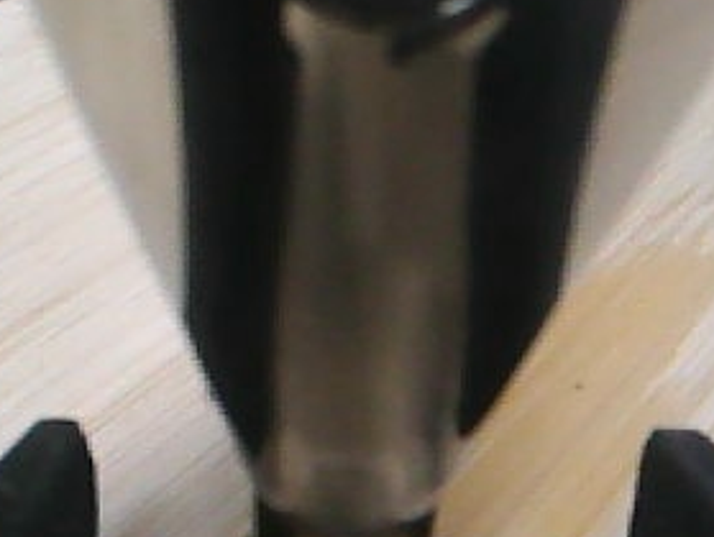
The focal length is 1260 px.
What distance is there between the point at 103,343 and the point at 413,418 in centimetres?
11.5

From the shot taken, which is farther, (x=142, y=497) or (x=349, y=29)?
(x=142, y=497)

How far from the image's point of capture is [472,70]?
0.056 m

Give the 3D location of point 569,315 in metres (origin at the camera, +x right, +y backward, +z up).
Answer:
(0.032, -0.191, -0.007)

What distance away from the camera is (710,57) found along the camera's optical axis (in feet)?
0.806

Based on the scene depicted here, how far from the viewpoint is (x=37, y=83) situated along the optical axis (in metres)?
0.233

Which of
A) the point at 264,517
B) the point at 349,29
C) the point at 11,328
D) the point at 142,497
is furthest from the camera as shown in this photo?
the point at 11,328

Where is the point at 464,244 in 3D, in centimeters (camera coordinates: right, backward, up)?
(0.6, -6.6, 0.1)

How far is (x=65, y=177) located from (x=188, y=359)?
0.047 metres

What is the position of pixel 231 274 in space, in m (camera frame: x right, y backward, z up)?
(-0.007, -0.066, 0.000)

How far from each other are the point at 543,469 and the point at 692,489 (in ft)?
0.223

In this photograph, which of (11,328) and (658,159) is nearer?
(11,328)

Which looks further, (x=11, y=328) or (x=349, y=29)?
(x=11, y=328)

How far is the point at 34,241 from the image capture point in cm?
19.9

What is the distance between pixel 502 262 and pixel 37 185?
0.152 metres

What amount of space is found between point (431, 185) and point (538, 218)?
0.013 m

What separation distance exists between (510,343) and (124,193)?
0.033m

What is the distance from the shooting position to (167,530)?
0.161 meters

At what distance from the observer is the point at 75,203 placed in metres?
0.207

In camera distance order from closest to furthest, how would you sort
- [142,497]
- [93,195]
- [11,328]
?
1. [142,497]
2. [11,328]
3. [93,195]

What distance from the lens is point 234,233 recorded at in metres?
0.064

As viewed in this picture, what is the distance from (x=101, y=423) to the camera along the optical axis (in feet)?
0.567

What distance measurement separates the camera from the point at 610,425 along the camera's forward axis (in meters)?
0.175
